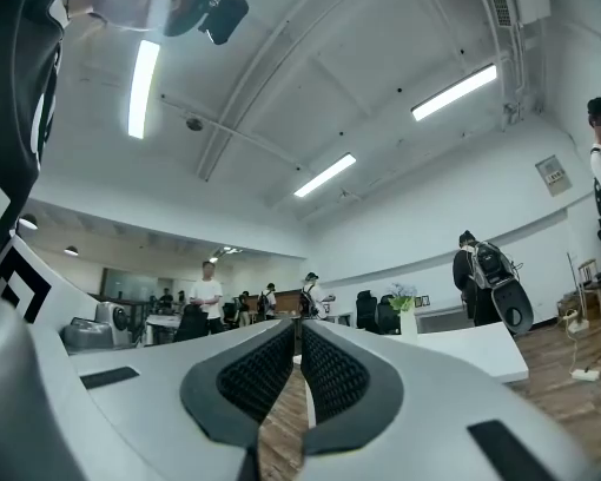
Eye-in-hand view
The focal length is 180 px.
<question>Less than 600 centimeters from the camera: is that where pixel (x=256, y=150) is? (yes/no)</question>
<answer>Yes.</answer>
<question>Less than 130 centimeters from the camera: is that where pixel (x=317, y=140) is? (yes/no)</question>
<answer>No.</answer>
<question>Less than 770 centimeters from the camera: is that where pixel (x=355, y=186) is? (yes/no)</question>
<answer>Yes.</answer>
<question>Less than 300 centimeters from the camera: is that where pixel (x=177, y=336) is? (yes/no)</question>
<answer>Yes.</answer>
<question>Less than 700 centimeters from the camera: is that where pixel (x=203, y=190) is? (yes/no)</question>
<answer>Yes.</answer>
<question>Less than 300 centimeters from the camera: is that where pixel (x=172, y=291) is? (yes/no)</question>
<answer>No.</answer>
